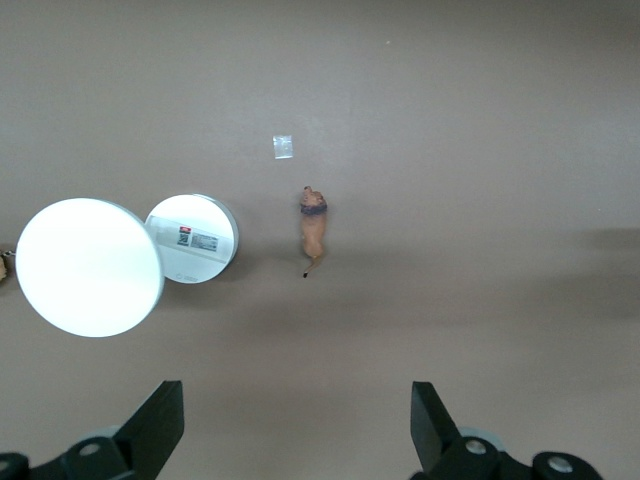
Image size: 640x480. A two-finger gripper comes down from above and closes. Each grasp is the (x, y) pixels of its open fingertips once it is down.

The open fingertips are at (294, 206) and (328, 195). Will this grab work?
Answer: Yes

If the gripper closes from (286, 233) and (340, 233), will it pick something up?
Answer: Yes

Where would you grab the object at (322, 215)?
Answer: [[293, 223], [333, 222]]

